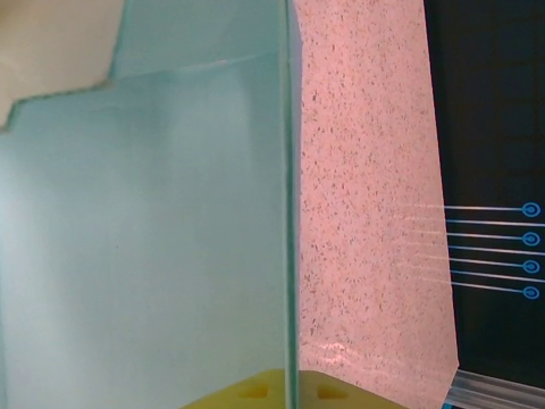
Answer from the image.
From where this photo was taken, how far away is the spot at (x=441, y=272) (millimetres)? 505 millimetres
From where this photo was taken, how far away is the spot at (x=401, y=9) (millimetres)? 380 millimetres
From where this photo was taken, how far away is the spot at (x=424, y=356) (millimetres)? 471 millimetres
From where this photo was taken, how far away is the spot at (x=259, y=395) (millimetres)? 78 millimetres
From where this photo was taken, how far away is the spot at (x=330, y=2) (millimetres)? 290 millimetres
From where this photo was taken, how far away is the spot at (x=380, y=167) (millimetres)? 361 millimetres
